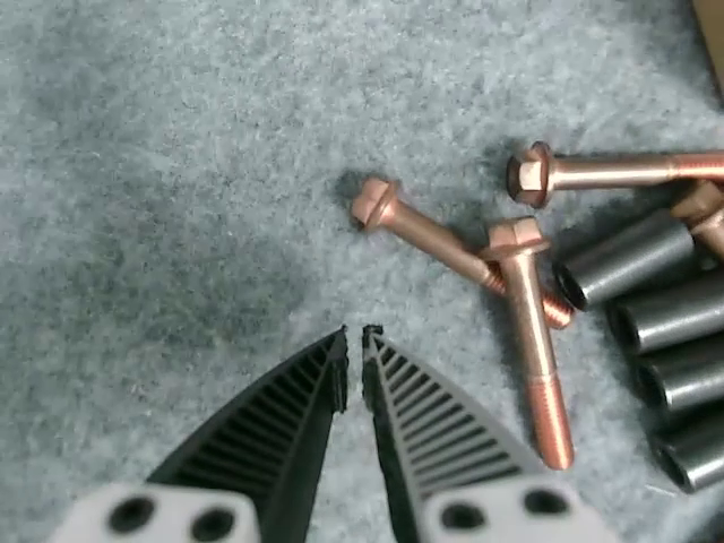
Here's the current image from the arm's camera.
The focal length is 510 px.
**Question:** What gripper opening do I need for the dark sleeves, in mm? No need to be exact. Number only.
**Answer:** 15

